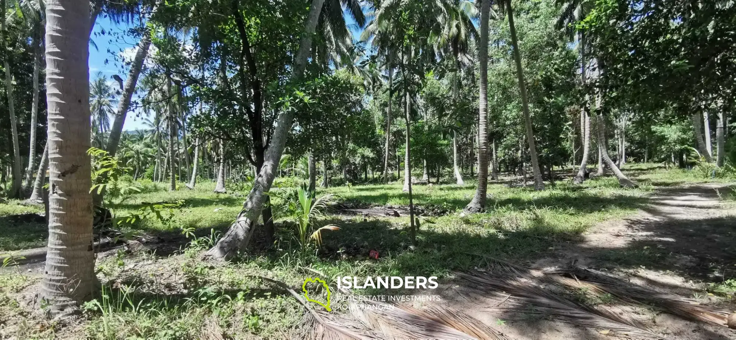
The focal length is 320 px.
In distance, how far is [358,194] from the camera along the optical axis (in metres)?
17.0

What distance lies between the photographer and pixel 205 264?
4.77 metres

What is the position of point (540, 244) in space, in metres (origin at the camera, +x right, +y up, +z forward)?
(3.13, -1.36, 5.88)

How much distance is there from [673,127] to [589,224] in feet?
72.8

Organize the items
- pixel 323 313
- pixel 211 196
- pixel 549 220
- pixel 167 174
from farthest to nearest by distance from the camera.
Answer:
pixel 167 174 → pixel 211 196 → pixel 549 220 → pixel 323 313

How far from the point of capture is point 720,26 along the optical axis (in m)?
4.49

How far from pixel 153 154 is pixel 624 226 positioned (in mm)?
56206

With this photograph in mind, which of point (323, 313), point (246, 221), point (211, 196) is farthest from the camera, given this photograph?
point (211, 196)

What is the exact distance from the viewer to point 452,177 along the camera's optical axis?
2948 cm

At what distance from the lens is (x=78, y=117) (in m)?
2.97

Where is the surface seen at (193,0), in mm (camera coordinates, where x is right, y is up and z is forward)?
(-2709, 2634, 5043)

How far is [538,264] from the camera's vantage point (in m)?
4.88

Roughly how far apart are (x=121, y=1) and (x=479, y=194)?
38.7 feet

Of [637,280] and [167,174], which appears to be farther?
[167,174]

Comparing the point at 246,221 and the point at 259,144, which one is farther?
the point at 259,144

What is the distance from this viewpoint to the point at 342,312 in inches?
136

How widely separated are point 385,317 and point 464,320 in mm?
779

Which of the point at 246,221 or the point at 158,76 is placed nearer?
the point at 246,221

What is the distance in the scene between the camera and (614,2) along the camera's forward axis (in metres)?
5.26

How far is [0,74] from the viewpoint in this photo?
15945 millimetres

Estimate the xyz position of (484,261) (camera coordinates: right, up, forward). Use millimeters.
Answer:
(1742, -1363, 4836)

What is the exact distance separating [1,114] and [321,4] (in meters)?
20.8

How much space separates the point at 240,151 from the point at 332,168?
2698 cm
